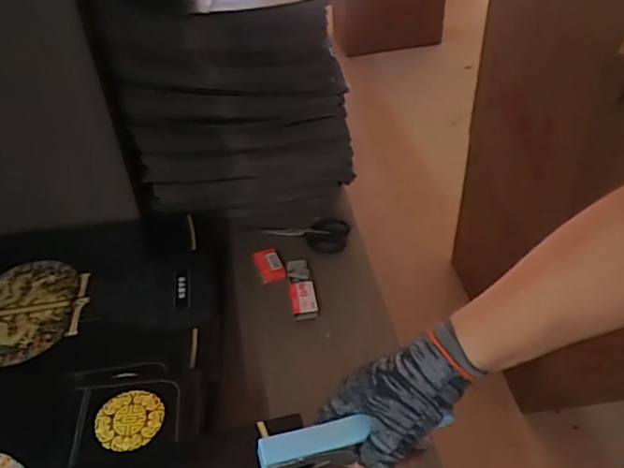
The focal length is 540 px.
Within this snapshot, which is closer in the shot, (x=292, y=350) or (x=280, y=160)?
(x=292, y=350)

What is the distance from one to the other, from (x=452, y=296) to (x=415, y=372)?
124.8cm

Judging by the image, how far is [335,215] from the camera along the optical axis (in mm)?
830

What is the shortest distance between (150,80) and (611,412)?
1257 mm

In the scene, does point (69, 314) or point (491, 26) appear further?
point (491, 26)

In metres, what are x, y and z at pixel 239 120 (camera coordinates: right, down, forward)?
(-0.093, -0.147, 0.701)

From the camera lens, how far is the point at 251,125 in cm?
70.7

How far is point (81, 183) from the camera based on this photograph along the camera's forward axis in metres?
0.672

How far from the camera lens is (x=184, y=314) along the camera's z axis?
23.43 inches

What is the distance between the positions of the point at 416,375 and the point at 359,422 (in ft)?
0.187

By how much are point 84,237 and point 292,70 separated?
0.336 m

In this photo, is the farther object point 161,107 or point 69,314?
point 161,107

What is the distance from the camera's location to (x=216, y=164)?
2.387ft

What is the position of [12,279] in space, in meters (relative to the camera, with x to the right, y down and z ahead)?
(-0.357, 0.054, 0.647)

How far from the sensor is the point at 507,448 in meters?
1.305

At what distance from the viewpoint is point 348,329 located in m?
0.617

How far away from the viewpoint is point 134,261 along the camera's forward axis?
673mm

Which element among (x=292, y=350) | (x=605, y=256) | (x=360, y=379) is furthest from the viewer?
(x=292, y=350)

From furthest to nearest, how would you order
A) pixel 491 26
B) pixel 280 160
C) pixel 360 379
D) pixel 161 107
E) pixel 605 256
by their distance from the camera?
pixel 491 26, pixel 280 160, pixel 161 107, pixel 360 379, pixel 605 256

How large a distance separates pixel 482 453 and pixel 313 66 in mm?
1062

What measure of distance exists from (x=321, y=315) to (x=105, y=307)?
0.247 metres

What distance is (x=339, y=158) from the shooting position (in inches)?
29.82

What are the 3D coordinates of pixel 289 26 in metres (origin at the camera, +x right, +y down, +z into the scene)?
(-0.026, -0.240, 0.627)
